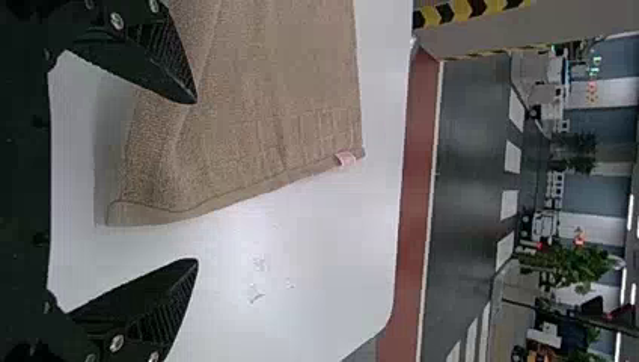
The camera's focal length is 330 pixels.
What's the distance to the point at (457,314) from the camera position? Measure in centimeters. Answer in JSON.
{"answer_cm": 412}
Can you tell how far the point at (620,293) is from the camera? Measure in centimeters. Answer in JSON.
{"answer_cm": 909}
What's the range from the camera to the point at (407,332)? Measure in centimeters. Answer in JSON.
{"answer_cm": 288}
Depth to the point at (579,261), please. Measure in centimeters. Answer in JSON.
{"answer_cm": 748}
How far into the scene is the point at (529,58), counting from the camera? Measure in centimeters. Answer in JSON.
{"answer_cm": 593}
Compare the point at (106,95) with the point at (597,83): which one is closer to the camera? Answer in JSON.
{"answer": "point at (106,95)"}
